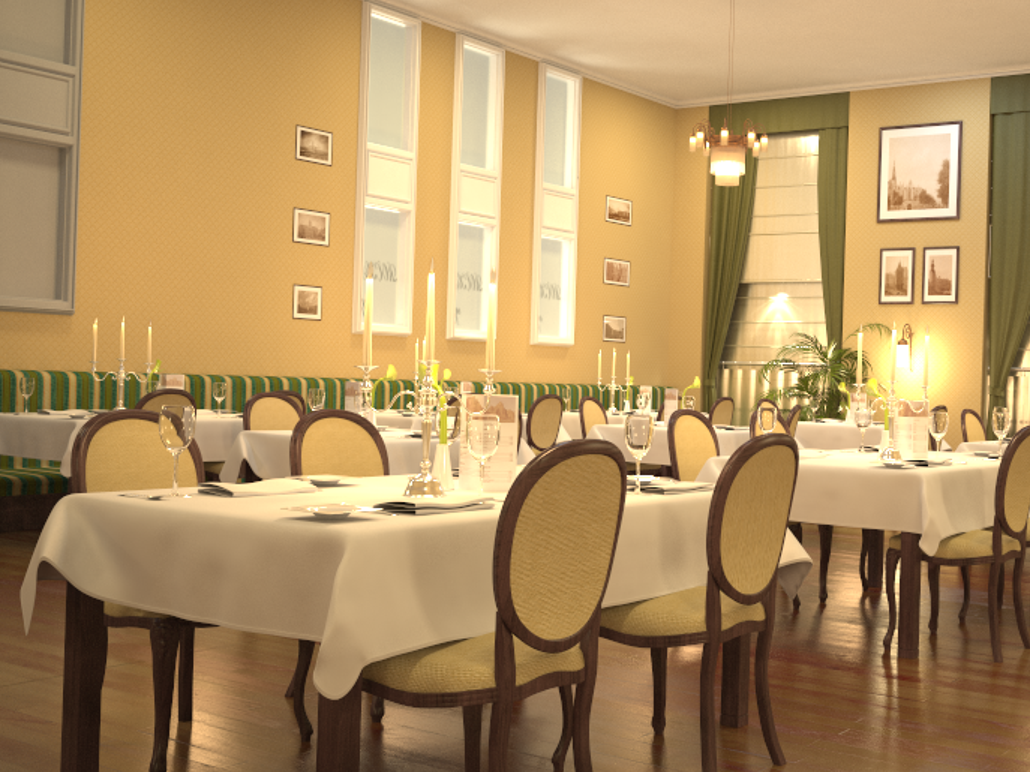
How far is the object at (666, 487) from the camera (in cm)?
399.4
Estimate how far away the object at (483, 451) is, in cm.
339.3
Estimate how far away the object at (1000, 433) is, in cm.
637.7
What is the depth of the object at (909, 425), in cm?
633.3
